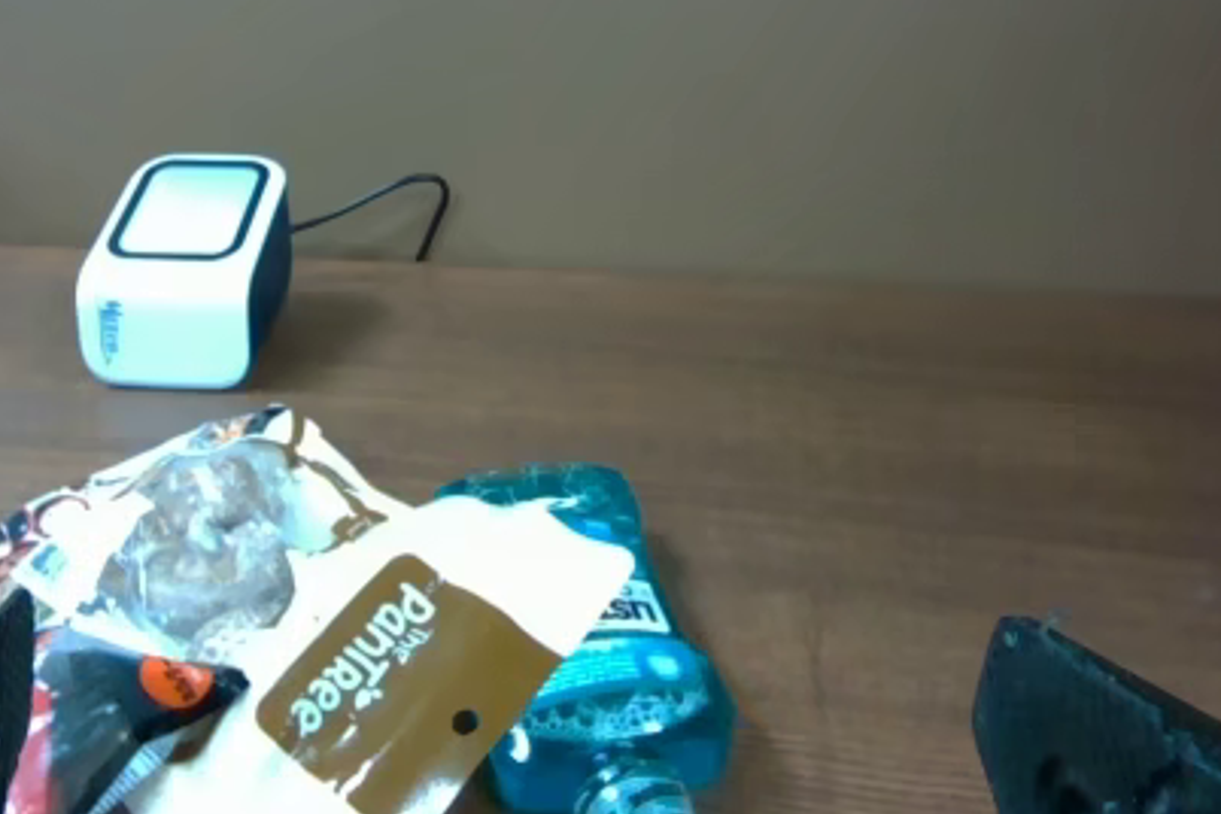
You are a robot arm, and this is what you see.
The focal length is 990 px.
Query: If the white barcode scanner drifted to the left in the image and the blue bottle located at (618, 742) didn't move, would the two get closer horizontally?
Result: no
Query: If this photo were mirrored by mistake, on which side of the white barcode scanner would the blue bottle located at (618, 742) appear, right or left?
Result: left
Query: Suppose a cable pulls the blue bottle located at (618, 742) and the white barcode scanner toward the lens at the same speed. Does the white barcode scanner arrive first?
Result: no
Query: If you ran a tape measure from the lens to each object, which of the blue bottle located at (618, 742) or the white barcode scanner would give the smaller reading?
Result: the blue bottle
